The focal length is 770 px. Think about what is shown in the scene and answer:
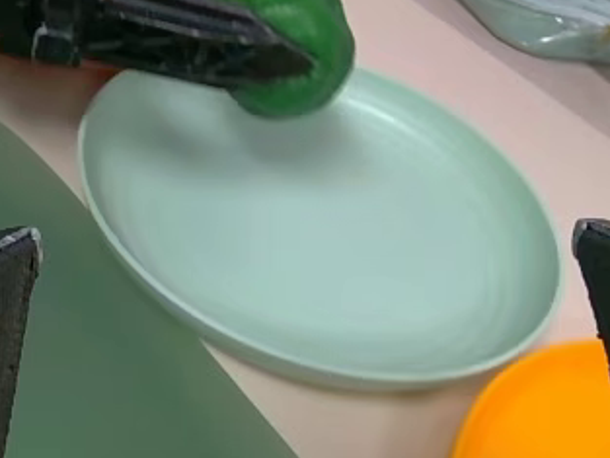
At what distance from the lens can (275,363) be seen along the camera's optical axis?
0.831 feet

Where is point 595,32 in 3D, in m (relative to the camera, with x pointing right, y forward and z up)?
(0.194, 0.532, 0.133)

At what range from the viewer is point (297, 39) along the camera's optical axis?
0.280 meters

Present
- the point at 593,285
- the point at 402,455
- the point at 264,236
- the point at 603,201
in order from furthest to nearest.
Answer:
the point at 603,201 → the point at 264,236 → the point at 402,455 → the point at 593,285

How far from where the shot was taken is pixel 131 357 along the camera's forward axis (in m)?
0.244

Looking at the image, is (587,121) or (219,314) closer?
(219,314)

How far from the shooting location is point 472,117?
44.4cm

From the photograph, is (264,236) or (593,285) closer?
(593,285)

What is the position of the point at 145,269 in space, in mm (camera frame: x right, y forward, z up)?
(-55, 260, -14)

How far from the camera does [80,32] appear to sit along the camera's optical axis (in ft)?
0.787

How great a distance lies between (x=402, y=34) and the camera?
0.506 m

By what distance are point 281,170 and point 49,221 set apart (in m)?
0.112

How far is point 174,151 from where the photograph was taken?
1.072 feet

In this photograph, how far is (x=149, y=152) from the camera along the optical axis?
0.319m

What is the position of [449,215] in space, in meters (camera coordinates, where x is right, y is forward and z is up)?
(0.063, 0.347, 0.006)

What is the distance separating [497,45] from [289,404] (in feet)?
1.190

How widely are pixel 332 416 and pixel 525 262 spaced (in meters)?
0.128

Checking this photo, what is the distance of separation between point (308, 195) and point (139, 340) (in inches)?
4.52

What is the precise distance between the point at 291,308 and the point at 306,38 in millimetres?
99

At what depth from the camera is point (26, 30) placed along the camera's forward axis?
244mm

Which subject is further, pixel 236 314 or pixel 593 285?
pixel 236 314

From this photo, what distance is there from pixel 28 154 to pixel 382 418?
16.6cm

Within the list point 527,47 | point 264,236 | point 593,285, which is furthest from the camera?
point 527,47
